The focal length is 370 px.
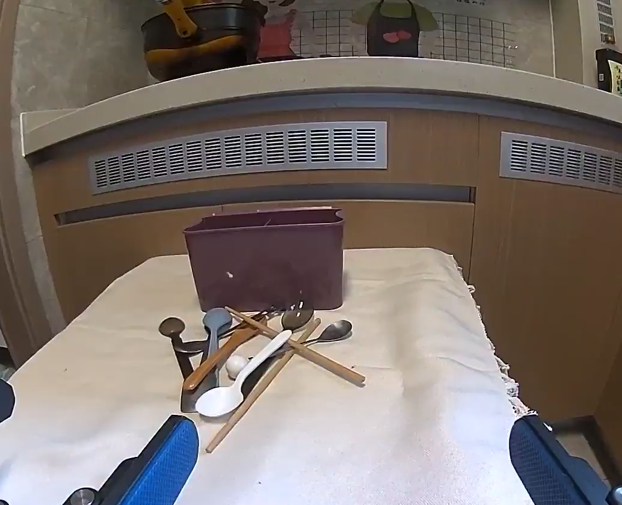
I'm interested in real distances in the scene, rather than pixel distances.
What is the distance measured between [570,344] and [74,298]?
3.759 feet

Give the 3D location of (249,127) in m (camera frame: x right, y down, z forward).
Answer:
(-0.107, -0.214, 0.605)

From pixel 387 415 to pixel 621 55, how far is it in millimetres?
1095

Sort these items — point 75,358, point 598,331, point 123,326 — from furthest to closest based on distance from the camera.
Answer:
point 598,331, point 123,326, point 75,358

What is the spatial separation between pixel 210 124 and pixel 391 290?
421 millimetres

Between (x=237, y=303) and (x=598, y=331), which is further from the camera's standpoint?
(x=598, y=331)

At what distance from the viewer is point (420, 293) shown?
1.408 ft

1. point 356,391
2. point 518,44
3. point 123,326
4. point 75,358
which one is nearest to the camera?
point 356,391

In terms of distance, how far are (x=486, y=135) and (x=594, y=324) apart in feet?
1.509

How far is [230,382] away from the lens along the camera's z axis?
1.026ft

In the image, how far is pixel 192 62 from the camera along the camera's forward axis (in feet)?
2.478

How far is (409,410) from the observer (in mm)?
255

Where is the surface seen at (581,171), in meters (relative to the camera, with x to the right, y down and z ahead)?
(0.473, -0.168, 0.526)

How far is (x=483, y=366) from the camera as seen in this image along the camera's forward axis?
29.5 centimetres

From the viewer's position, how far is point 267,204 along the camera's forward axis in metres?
0.644

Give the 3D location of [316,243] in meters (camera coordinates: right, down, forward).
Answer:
(0.006, -0.010, 0.405)

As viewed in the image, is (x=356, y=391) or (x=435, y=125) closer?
(x=356, y=391)

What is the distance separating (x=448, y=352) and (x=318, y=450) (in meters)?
0.157

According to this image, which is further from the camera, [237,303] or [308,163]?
[308,163]

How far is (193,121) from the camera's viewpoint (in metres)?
0.614

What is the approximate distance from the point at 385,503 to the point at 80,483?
21.8 cm

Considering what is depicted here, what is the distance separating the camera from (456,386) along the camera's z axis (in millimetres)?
267

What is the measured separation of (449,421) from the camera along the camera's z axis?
23.5 centimetres
